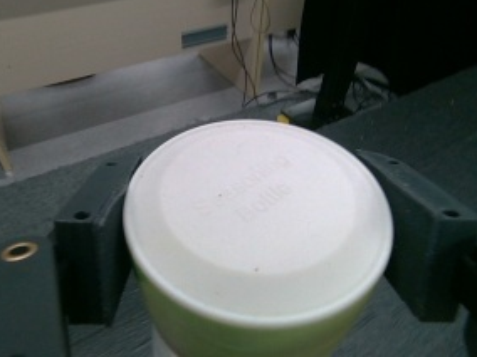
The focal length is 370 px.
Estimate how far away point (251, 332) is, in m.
0.062
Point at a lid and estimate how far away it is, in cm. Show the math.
Position in the image: (257, 225)
Edges: (125, 222), (390, 222)
Span in pixels = 390 - 125 = 265 px
True span ≈ 5.5 cm
Depth = focal length * true span / span in pixels = 370 * 5.5 / 265 = 7.7 cm
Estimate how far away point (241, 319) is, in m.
0.061
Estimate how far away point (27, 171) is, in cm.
158.4
